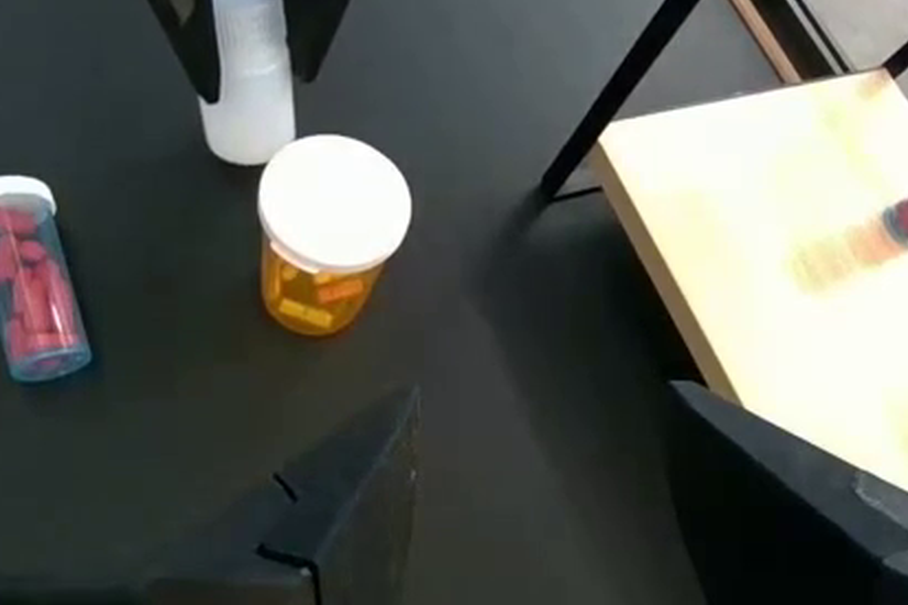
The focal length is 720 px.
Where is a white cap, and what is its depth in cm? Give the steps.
Pixel: (335, 196)
Edge pixels: (258, 204), (410, 204)
Size in pixels = 410 - 258 = 152 px
Real size ≈ 4.4 cm
Depth = focal length * real size / size in pixels = 720 * 4.4 / 152 = 20.8 cm
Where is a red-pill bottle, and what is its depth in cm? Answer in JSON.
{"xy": [3, 203], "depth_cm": 22.3}
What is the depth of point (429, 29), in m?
0.34
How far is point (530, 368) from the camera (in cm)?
28.6
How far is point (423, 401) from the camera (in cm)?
26.5
